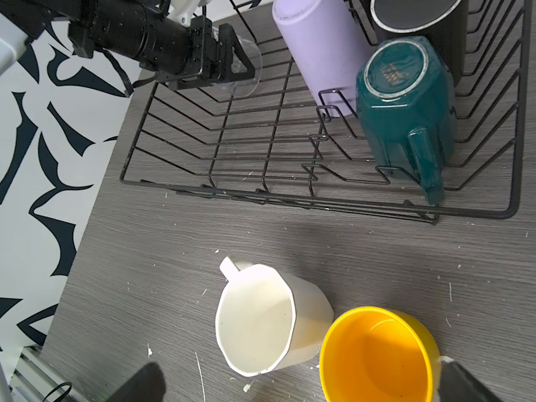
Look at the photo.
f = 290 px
Which is positioned farther from the gripper's fingertips, the black dish rack at (264,147) or the white mug at (273,310)? Answer in JSON. -> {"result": "black dish rack"}
Determine which of the yellow mug at (378,363) and the dark-green mug at (405,80) is closer to the gripper's fingertips and name it. Answer in JSON. -> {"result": "dark-green mug"}
